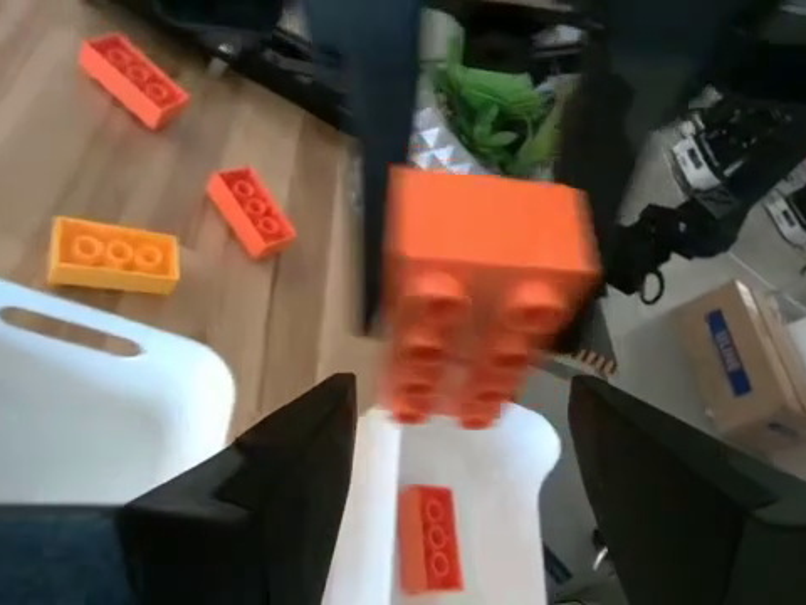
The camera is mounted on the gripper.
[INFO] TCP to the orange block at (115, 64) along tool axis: 30.7 cm
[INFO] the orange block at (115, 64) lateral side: Left
